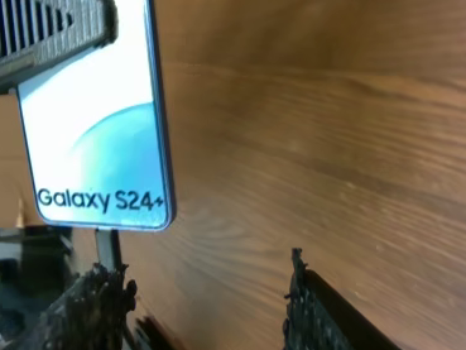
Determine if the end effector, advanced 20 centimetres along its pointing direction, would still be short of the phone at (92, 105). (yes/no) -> No.
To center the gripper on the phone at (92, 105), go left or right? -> Left.
